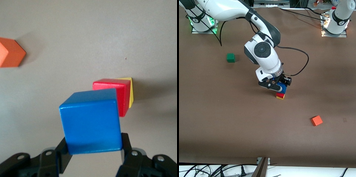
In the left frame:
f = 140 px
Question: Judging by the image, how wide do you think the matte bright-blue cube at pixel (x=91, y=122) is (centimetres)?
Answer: Around 5.1 centimetres, I'd say.

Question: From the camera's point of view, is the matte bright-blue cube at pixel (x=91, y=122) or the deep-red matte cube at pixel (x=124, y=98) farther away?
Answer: The more distant is the deep-red matte cube.

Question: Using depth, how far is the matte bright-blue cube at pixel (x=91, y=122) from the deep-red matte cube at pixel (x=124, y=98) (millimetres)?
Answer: Straight line: 82 millimetres.

